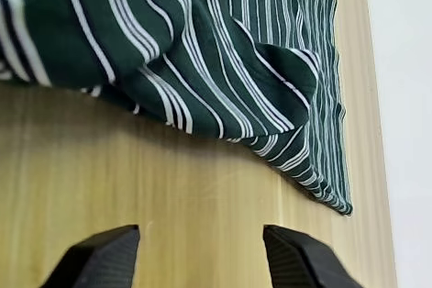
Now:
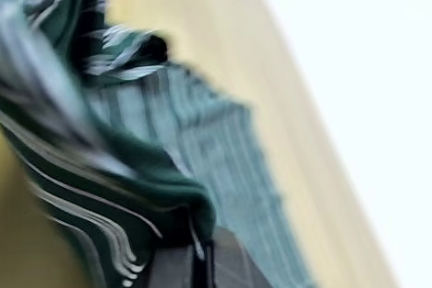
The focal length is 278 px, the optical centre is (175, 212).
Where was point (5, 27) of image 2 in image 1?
moved
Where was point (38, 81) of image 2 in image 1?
moved
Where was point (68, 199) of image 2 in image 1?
on the gripper
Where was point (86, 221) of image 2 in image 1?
on the gripper
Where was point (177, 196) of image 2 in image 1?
moved
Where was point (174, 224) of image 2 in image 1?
moved
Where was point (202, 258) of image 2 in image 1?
on the gripper
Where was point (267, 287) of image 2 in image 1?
on the gripper
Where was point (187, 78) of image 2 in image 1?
out of view
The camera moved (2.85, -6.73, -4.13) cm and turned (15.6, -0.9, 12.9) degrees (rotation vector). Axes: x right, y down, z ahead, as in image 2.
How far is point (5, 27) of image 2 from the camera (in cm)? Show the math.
Match in image 1: it moved, so can't triangulate
Estimated depth: about 6.8 cm
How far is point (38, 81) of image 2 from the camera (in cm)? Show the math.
Match in image 1: it moved, so can't triangulate
Estimated depth: about 7.4 cm
